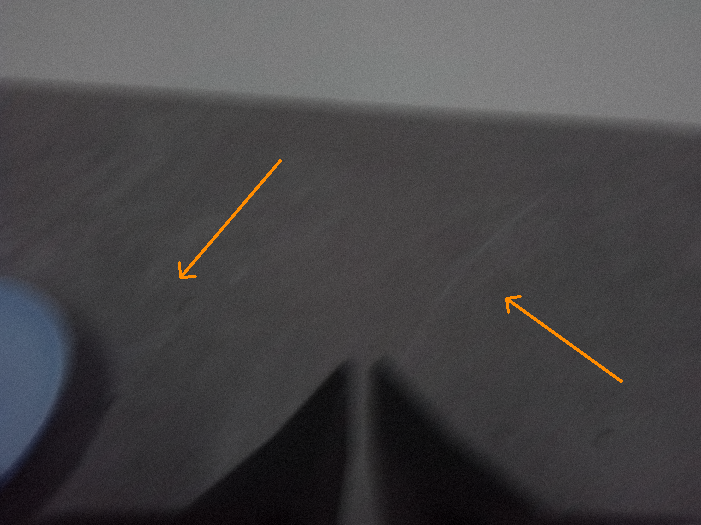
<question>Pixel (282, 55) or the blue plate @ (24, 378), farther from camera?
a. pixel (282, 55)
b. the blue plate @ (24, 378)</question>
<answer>a</answer>
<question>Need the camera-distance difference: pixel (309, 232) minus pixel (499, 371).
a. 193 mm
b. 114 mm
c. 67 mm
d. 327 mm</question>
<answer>b</answer>
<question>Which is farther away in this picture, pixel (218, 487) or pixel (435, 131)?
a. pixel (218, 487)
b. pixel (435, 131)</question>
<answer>b</answer>
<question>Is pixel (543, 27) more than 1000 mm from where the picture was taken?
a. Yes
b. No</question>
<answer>b</answer>
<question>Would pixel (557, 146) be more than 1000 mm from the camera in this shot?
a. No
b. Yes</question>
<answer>a</answer>
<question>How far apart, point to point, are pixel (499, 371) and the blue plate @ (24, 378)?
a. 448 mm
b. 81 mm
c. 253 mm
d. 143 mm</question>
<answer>c</answer>
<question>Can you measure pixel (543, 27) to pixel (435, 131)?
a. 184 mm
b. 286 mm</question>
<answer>a</answer>
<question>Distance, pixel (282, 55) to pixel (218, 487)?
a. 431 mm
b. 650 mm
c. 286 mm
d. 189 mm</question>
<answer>b</answer>
